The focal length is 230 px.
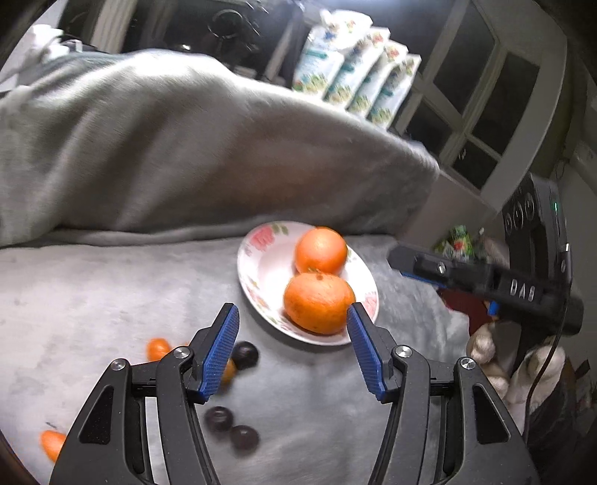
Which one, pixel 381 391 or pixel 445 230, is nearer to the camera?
pixel 381 391

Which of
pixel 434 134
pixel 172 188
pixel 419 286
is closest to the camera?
pixel 172 188

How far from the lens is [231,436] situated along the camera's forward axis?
12.8 cm

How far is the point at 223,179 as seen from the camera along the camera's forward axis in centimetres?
23.2

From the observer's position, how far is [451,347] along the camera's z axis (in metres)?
0.278

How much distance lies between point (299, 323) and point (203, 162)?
0.182m

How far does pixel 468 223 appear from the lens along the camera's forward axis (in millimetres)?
682

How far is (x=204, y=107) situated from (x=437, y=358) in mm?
420

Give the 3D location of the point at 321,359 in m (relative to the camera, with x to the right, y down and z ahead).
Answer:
(0.029, 0.115, 0.215)

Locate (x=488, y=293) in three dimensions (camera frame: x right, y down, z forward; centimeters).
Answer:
(10.2, 2.4, 8.6)

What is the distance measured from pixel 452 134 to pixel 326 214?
1.860 m

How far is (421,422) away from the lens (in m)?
0.041

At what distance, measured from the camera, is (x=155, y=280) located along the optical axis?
20.8 cm

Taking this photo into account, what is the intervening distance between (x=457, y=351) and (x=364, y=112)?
50.1 cm

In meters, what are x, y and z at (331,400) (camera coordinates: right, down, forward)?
(0.036, 0.147, 0.183)

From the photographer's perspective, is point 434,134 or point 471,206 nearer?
point 471,206

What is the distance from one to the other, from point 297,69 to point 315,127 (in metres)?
0.246

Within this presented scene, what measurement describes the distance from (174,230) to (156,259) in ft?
0.159

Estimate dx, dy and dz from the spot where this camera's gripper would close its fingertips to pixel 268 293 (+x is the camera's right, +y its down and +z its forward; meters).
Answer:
(-0.027, 0.014, 0.113)

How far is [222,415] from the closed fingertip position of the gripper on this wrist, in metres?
0.105

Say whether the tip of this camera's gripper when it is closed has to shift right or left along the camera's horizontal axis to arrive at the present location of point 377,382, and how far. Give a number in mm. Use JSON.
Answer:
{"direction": "right", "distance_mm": 30}

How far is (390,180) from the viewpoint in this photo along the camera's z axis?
347mm

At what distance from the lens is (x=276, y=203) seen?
0.299 metres

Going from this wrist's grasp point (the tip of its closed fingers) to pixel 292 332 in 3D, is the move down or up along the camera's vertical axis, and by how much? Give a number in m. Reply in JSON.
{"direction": "down", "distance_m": 0.043}

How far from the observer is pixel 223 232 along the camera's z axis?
293 mm

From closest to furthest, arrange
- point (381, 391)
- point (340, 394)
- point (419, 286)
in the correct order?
point (381, 391) → point (340, 394) → point (419, 286)

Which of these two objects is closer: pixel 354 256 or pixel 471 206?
pixel 354 256
